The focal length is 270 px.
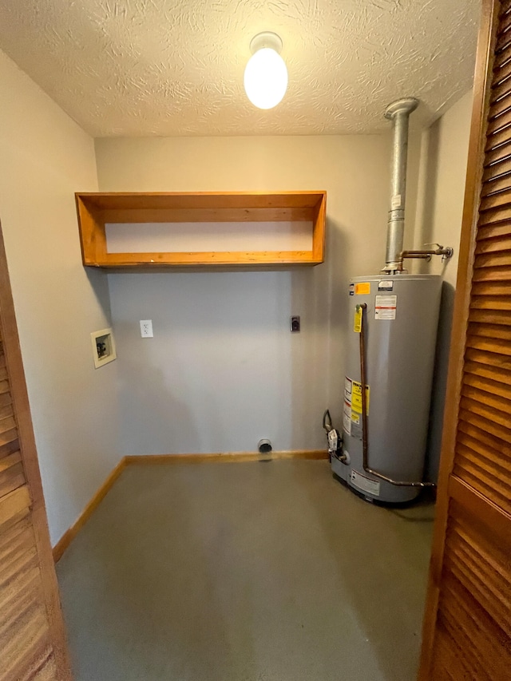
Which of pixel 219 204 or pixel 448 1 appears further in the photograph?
pixel 219 204

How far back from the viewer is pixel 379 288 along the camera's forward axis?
155 cm

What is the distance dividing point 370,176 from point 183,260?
141cm

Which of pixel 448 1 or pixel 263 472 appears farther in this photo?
pixel 263 472

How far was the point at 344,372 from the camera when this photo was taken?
6.95 ft

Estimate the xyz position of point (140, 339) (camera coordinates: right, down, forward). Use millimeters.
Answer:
(-873, -6, 2092)

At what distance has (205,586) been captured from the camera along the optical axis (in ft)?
4.24

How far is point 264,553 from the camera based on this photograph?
57.1 inches

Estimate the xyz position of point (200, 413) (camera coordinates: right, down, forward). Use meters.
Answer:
(-0.44, 0.58, 2.18)

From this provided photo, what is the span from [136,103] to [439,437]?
2696 mm

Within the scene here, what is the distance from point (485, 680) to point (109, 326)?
7.58 feet

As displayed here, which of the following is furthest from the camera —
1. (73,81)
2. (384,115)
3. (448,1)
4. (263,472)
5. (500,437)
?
(263,472)

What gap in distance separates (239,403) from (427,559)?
141 cm

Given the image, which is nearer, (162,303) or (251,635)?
(251,635)

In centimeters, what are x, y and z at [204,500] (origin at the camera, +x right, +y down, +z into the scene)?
(-34, 107, 183)

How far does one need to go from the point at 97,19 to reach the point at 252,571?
2.44 meters

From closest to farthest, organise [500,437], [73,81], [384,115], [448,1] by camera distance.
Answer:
[500,437], [448,1], [73,81], [384,115]

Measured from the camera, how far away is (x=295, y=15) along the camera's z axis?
3.38 feet

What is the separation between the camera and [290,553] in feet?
4.75

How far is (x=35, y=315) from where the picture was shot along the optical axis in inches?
51.6

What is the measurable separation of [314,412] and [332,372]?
0.36 m

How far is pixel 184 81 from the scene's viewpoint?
1.32 m

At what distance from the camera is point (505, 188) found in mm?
575
